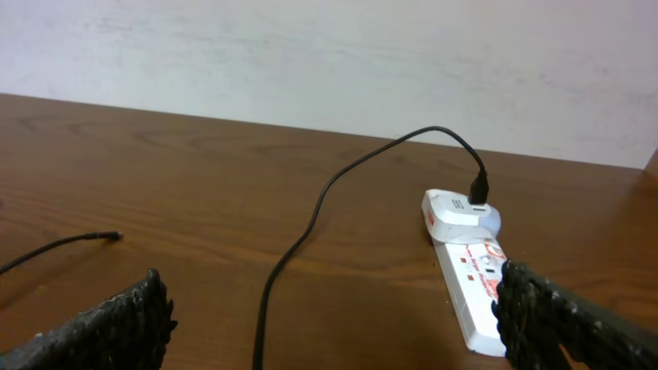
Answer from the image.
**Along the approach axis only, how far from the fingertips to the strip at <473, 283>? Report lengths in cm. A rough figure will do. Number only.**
17

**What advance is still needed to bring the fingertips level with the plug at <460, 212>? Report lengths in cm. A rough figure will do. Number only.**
23

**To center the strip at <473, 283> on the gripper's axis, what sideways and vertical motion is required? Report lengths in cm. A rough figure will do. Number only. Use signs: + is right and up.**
(13, -14)

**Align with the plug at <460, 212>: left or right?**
right

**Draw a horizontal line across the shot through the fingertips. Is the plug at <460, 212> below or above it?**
above

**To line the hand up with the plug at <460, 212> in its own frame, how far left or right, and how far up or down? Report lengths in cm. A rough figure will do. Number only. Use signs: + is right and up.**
(14, -10)

